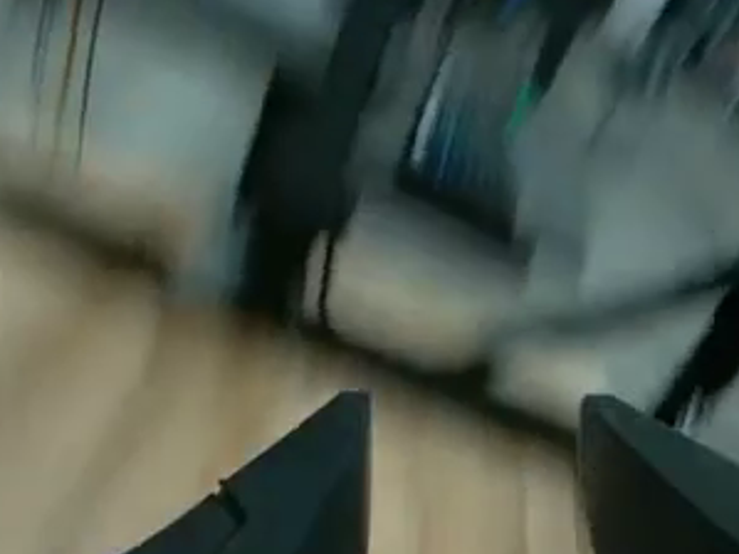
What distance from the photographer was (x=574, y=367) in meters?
0.768

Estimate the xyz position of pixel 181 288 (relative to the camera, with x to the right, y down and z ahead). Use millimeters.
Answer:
(-162, 10, 705)

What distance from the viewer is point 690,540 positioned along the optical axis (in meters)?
0.071

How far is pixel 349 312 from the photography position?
73.3cm

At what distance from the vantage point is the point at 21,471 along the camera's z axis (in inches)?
19.53

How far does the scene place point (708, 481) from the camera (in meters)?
0.076

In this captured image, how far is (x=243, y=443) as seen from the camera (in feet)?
1.985

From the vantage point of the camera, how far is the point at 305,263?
67.3 cm

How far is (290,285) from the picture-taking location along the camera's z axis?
67.9cm

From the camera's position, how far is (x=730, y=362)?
0.652m
